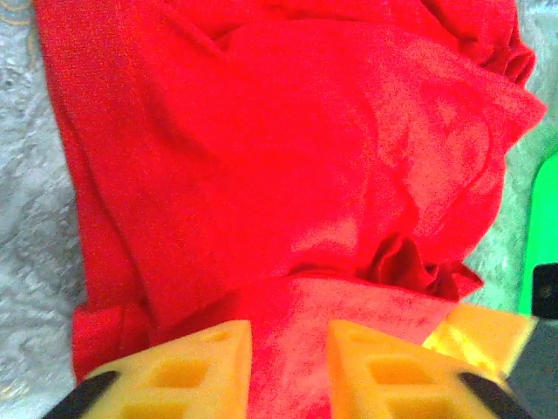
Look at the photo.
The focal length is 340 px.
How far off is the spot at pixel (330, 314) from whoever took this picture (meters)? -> 0.159
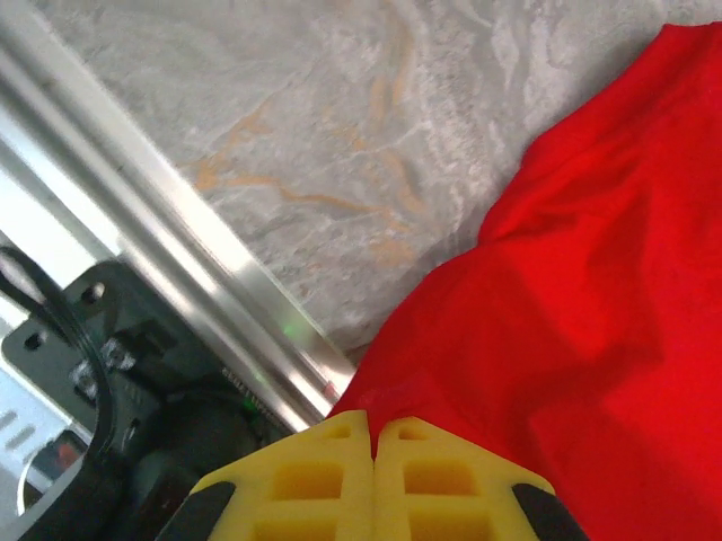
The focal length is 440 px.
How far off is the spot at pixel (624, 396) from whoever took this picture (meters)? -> 0.225
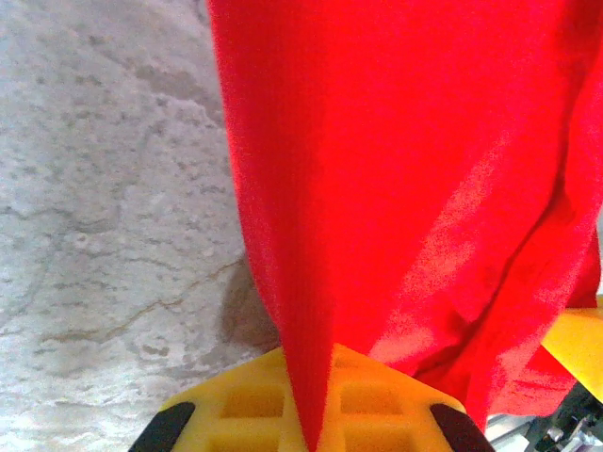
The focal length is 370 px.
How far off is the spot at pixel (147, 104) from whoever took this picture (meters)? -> 0.071
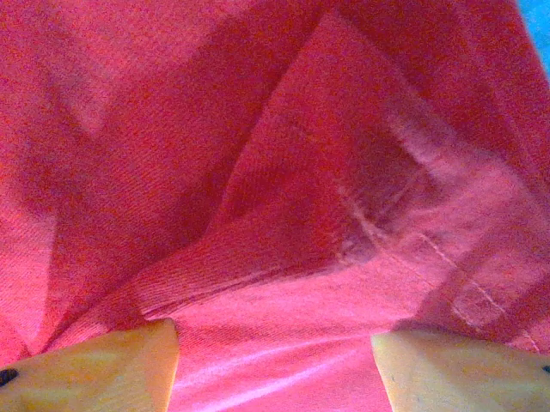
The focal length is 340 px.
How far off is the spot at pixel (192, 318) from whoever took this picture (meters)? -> 0.087
